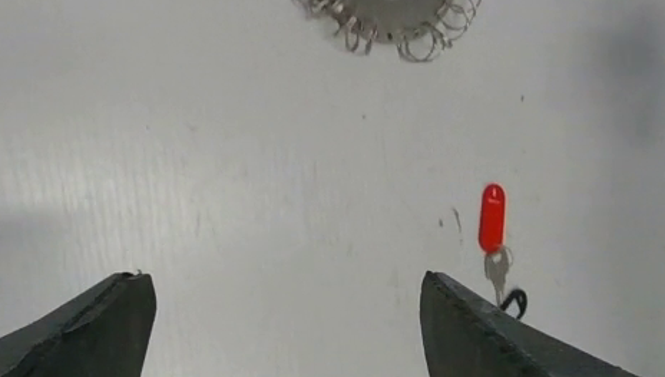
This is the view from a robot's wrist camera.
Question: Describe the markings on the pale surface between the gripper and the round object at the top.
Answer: Small scattered dark specks and scuffs

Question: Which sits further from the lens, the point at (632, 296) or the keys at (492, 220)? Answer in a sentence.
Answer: The point at (632, 296) is the more distant one.

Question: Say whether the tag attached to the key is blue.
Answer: No, the tag is red.

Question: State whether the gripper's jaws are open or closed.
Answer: Open

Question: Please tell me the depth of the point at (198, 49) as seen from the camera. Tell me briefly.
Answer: Approximately 11.4 in.

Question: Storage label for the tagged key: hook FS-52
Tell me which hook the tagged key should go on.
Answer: The tagged key should go on hook FS-52.

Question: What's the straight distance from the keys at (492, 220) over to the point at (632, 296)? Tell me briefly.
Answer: Close to 7.6 in.

